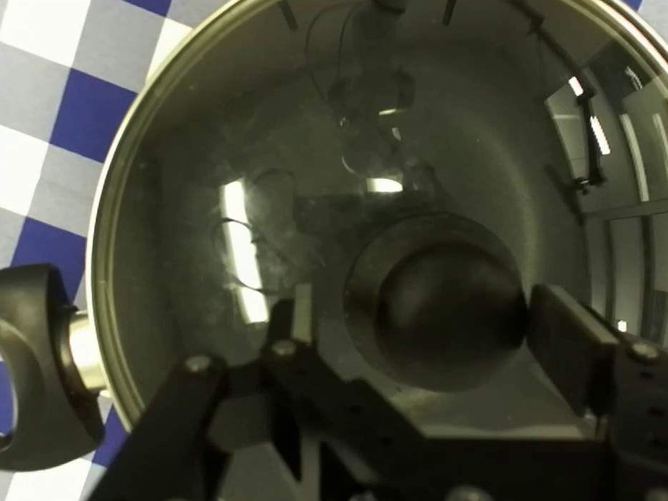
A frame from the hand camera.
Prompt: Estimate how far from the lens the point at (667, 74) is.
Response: 0.191 m

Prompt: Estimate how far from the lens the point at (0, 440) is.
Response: 0.204 m

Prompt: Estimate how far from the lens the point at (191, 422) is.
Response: 0.095 m

